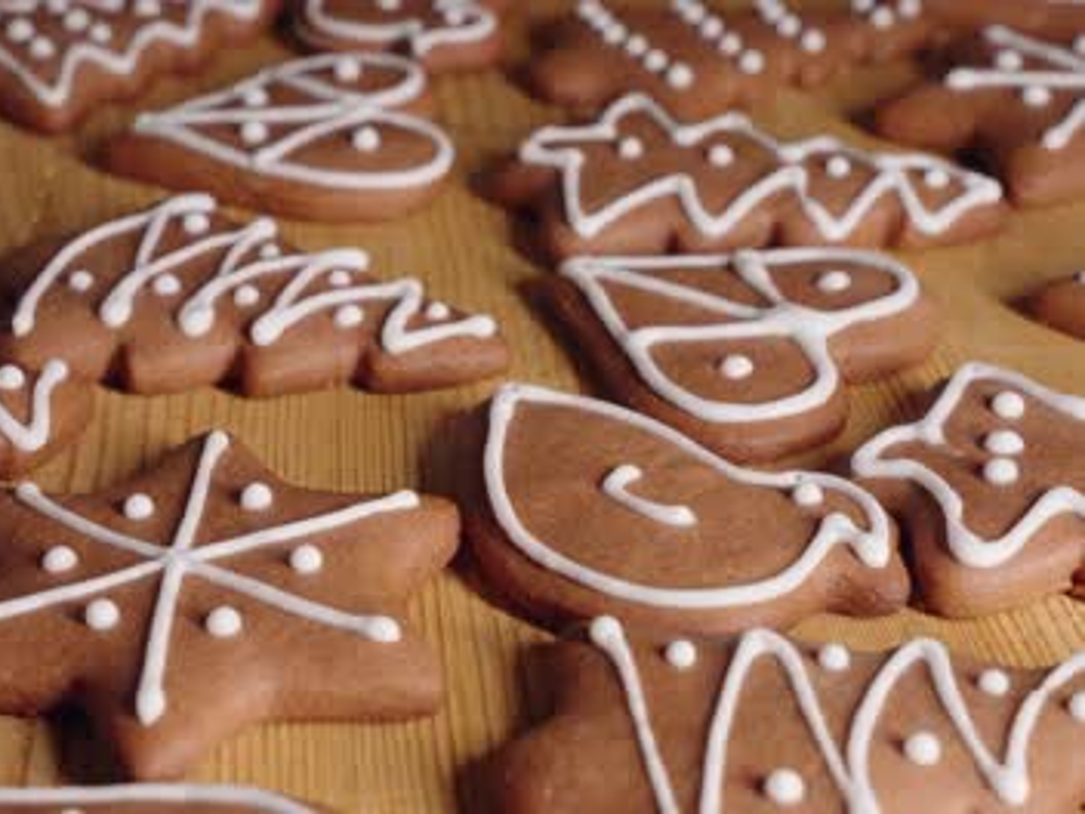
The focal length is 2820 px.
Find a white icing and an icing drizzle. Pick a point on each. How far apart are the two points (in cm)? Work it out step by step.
White icing: pixel (241, 275), depth ≈ 43.9 cm
Icing drizzle: pixel (189, 565), depth ≈ 38.8 cm
Offset in the image plane ≈ 4.3 cm
Depth offset = 43.9 - 38.8 = 5.1 cm
Total distance = sqrt(offset in the image plane^2 + depth offset^2) = sqrt(4.3^2 + 5.1^2) = 6.7 cm
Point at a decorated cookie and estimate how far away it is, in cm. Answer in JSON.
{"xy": [192, 605], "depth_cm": 38.3}
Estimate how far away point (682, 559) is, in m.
0.391
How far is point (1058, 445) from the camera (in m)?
0.413
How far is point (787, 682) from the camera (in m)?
0.376
